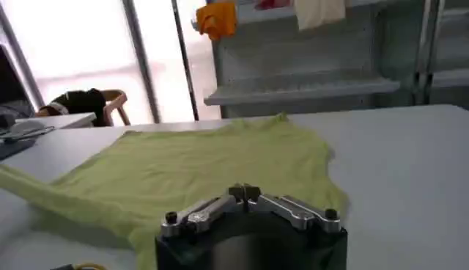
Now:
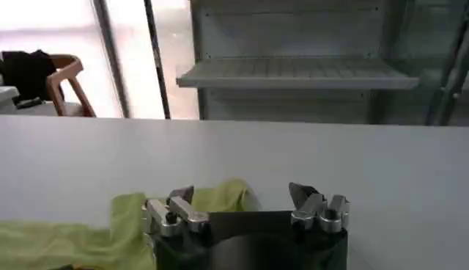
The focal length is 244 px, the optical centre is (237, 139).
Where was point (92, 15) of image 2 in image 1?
[133, 57]
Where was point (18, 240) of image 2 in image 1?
[144, 170]
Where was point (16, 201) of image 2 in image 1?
[133, 159]
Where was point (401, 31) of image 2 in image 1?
[387, 45]
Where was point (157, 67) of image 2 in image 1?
[190, 92]
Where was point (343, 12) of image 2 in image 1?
[336, 34]
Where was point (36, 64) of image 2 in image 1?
[92, 99]
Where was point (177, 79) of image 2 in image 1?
[205, 100]
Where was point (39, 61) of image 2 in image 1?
[93, 96]
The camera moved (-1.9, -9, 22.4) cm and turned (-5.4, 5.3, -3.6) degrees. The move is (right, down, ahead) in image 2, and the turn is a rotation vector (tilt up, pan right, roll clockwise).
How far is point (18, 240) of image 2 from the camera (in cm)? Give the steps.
Same point in image 1: (144, 170)
Lens distortion: small
With the camera's turn undone = (144, 170) rotated by (5.4, -5.3, 3.6) degrees = (117, 141)
Shift in x = 117 - 18 = 99 px
Pixels from centre = 117 - 237 = -120 px
Depth = (focal length × move right - pixels from centre × move ahead) / shift = (244 × (-1.9) - (-120) × 22.4) / 99 = (-463.6 - (-2688)) / 99 = 2224.4 / 99 = 22.5 cm
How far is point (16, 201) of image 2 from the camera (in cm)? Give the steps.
Same point in image 1: (133, 159)
Lens distortion: small
With the camera's turn undone = (133, 159) rotated by (5.4, -5.3, 3.6) degrees = (105, 129)
Shift in x = 105 - 16 = 89 px
Pixels from centre = 105 - 237 = -132 px
Depth = (focal length × move right - pixels from centre × move ahead) / shift = (244 × (-1.9) - (-132) × 22.4) / 89 = (-463.6 - (-2956.8)) / 89 = 2493.2 / 89 = 28.0 cm
